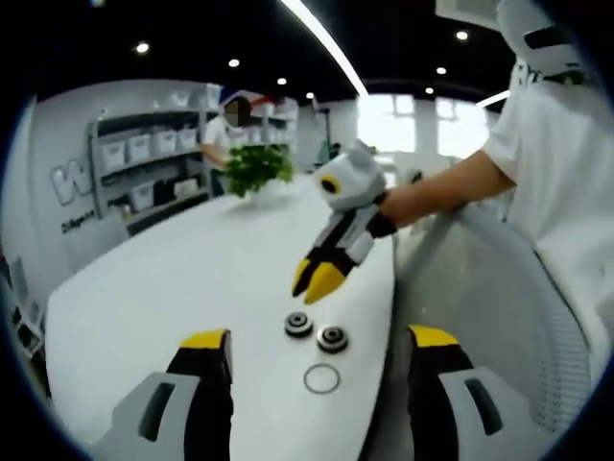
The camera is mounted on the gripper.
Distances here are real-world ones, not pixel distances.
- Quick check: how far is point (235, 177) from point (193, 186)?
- Approx. 195cm.
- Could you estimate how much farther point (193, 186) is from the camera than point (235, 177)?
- Approx. 145cm.
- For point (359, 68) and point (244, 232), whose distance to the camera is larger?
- Point (359, 68).
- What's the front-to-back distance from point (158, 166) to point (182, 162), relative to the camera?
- Approx. 35cm.
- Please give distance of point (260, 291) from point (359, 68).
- Approx. 490cm.
